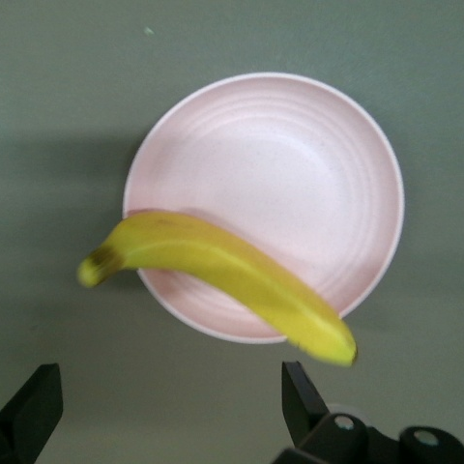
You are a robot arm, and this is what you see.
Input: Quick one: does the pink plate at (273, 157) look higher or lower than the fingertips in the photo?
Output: In the photo, the pink plate at (273, 157) appears higher than the fingertips.
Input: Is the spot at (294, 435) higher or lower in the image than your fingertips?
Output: The spot at (294, 435) is lower in the image.
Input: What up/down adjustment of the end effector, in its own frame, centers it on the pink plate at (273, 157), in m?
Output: The gripper should go 0.102 m up.
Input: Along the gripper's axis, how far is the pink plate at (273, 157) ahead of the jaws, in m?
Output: It's 0.113 m.
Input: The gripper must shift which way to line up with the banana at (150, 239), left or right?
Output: Left for the banana at (150, 239).
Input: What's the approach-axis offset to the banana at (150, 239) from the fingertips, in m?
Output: About 0.094 m.
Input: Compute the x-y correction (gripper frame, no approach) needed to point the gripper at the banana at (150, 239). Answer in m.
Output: Move 0.019 m left and 0.046 m up.
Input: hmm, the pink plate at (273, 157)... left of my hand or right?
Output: Pretty sure it's right.
